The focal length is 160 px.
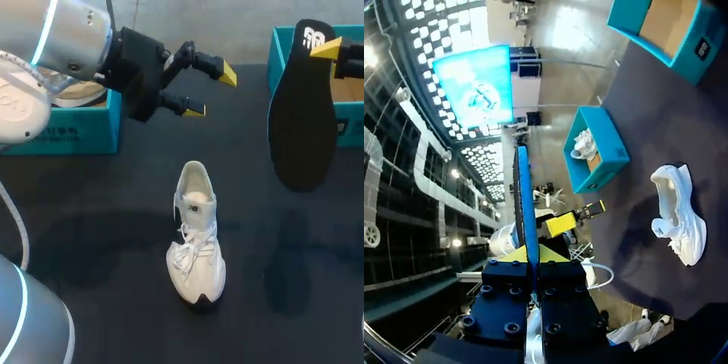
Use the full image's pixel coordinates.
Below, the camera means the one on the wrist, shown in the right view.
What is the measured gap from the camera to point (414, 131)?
429.9 centimetres

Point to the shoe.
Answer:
(679, 213)

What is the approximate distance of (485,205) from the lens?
744.3 centimetres

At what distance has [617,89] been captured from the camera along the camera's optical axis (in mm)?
555

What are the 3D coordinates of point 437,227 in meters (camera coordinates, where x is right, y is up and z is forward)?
(-4.306, -1.801, 5.156)

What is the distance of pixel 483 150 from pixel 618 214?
7.49 meters

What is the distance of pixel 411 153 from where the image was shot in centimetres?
434.1

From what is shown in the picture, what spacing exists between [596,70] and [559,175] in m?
2.86

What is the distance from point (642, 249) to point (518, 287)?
0.65m

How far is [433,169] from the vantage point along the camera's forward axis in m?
5.52

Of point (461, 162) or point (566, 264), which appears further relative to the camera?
point (461, 162)

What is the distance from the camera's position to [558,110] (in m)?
3.70

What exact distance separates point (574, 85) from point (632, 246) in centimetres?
288.8

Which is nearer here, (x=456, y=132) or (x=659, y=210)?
(x=659, y=210)

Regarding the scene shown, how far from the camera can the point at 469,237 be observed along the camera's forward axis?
6698 millimetres

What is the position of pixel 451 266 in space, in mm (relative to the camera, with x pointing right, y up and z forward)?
(-4111, -3739, 5421)

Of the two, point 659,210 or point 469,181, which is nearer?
point 659,210

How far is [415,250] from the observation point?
12.137 ft

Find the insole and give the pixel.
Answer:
[524, 197]
